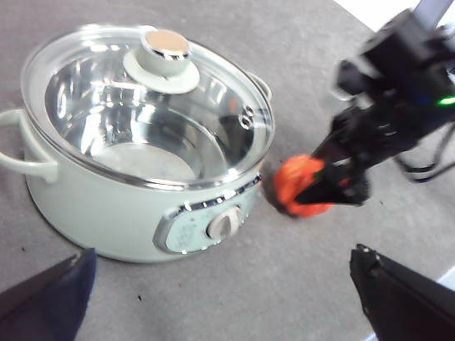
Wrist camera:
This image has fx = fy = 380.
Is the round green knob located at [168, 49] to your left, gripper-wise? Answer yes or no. Yes
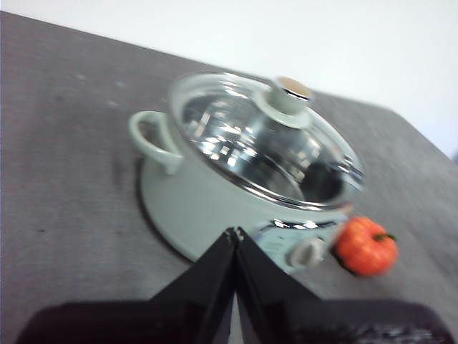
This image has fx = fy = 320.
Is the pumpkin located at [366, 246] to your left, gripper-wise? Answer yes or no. No
